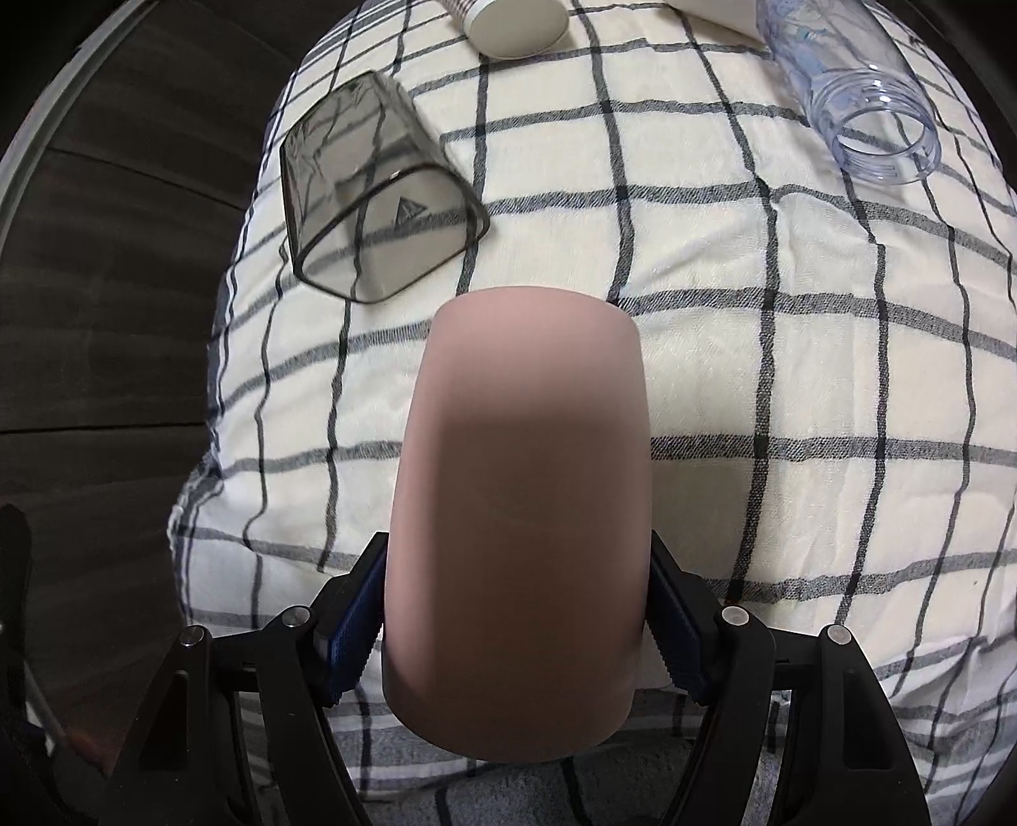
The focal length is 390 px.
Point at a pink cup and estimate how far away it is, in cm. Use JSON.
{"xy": [518, 509], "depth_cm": 7.6}
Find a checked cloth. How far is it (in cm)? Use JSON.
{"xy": [731, 356], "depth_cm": 11.8}
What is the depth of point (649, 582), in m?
0.09
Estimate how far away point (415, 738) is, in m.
0.15
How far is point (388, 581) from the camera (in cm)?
8.7
